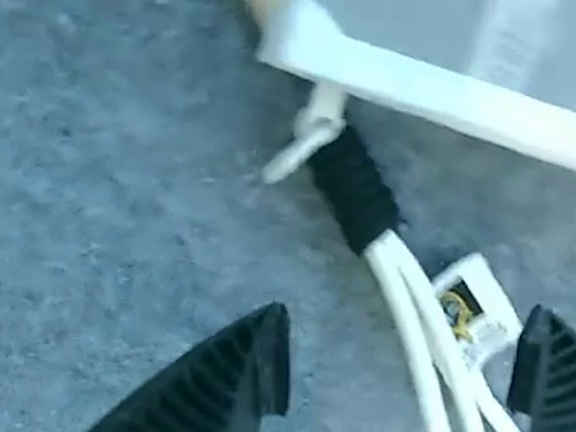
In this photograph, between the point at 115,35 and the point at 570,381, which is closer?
the point at 570,381

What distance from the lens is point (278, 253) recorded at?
0.644 ft

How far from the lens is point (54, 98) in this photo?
192 millimetres

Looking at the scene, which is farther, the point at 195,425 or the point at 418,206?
the point at 418,206

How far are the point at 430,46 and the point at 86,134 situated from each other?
98mm

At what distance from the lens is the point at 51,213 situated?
0.647ft

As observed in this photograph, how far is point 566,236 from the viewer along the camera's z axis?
0.192 m

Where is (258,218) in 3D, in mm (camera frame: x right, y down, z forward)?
(-8, 1, 195)

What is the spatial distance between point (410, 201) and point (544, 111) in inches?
1.72

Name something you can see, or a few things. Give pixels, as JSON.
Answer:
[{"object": "zip cord", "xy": [366, 189]}]

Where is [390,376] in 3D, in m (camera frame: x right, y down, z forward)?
(0.030, 0.047, 0.200)

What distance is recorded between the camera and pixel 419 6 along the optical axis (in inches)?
7.31

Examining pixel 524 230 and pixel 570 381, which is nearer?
pixel 570 381

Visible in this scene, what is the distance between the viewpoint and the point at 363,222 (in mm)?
186

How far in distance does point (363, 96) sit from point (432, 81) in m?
0.019

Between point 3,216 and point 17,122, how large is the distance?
1.04 inches

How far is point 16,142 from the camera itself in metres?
0.195

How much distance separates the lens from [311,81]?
0.189 m
